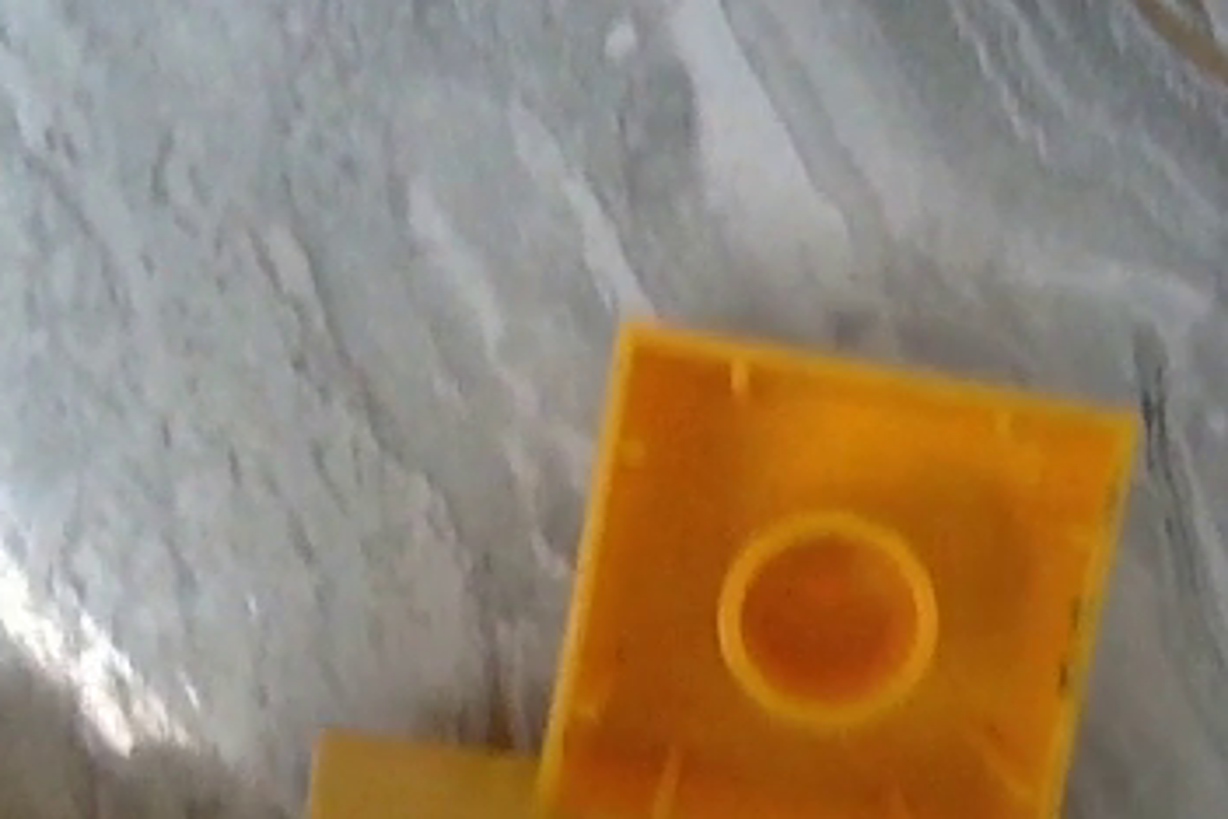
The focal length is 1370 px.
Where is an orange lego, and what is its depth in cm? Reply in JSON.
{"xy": [848, 561], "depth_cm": 8.7}
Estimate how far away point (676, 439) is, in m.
0.088
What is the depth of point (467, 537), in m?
0.106
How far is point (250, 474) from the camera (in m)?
0.106
